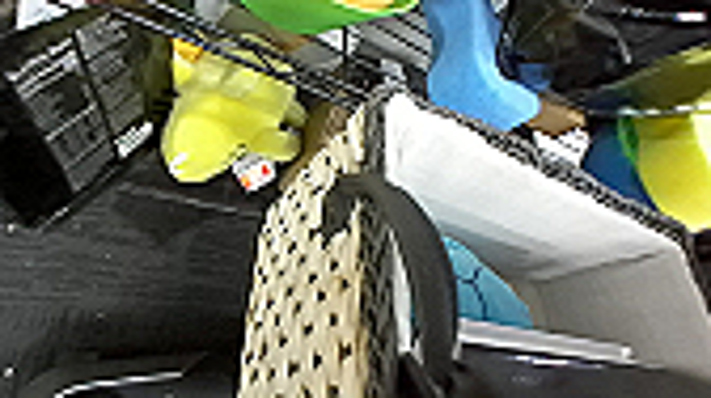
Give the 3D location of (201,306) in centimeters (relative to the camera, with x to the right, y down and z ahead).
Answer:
(-30.4, 19.8, 77.0)

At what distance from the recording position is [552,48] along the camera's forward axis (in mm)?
348

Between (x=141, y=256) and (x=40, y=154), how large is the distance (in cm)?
36.9

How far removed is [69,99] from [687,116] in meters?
0.703

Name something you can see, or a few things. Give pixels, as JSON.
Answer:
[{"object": "basket", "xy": [319, 285]}]

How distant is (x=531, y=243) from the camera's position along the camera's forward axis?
1.290ft

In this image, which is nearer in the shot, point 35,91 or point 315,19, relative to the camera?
point 315,19

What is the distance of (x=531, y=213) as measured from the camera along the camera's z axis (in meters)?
0.345

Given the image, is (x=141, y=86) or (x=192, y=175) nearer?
(x=141, y=86)

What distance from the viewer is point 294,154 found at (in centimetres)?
64.3

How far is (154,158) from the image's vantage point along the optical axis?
0.596 m

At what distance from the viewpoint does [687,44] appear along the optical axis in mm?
302

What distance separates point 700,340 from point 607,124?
0.300 meters

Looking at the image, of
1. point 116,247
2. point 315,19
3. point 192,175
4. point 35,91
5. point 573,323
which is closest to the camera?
point 315,19

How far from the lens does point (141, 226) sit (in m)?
0.747

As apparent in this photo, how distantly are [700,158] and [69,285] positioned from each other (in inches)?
36.49

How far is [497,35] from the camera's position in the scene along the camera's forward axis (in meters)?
0.398

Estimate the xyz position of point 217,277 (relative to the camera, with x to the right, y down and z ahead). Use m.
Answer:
(-0.282, 0.144, 0.806)
